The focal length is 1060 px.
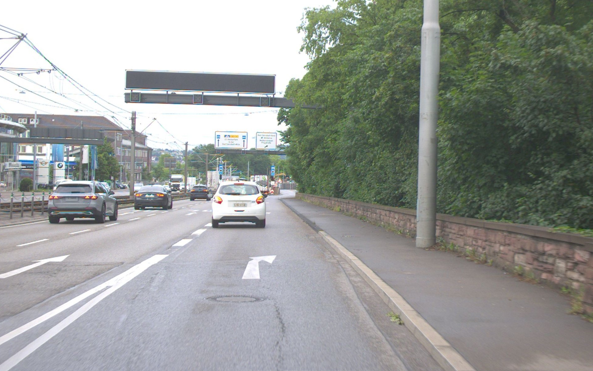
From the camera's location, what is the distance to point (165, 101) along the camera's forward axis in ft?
176

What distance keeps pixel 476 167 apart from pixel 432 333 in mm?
11975

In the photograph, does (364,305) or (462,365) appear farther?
(364,305)

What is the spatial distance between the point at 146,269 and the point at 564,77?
725cm

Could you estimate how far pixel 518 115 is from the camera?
19544mm

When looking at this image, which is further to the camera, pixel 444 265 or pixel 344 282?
pixel 444 265

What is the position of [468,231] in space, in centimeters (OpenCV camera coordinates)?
(311, 82, 1924)

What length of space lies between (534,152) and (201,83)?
116 feet

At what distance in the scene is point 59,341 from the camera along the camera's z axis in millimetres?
9166

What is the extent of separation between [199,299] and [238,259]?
235 inches

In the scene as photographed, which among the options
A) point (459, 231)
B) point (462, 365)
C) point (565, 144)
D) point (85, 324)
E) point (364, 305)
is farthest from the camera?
point (459, 231)

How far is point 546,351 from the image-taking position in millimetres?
8592

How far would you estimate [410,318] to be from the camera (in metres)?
10.7

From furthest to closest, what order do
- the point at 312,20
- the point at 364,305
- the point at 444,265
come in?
the point at 312,20
the point at 444,265
the point at 364,305

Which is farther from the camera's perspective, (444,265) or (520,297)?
(444,265)

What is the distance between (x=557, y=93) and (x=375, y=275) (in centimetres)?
584

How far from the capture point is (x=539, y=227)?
50.7 feet

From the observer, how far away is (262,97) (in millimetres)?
54193

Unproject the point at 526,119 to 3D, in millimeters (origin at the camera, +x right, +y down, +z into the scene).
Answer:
(4141, -1181, 19091)

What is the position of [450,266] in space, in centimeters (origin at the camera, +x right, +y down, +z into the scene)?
(245, 127, 1687)

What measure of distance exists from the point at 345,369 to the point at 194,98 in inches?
1834

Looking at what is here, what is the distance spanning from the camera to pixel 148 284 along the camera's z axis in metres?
14.0

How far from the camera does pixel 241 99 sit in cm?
5411
